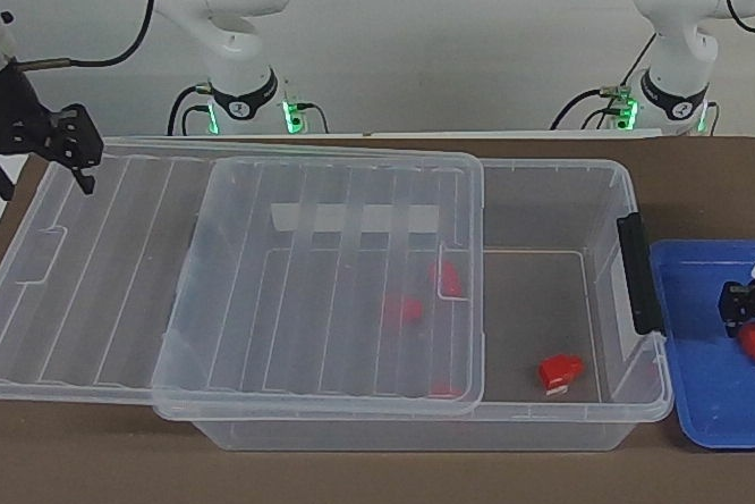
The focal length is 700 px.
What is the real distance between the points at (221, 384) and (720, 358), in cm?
67.3
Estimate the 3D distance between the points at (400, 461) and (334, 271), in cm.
26.0
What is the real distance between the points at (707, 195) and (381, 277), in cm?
61.9
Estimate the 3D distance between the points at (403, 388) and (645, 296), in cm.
31.7
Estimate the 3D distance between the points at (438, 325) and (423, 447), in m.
0.193
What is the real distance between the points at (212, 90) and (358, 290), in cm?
65.9
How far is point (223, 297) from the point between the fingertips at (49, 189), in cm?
21.6
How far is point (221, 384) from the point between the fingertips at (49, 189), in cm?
27.2
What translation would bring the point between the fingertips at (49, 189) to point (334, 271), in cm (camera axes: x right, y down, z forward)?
27.7, 8.7, 12.7
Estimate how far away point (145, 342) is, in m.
0.791
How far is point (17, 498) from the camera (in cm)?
86.2
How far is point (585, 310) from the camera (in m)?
1.042
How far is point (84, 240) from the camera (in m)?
0.875
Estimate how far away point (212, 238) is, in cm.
88.0
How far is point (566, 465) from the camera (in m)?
0.901
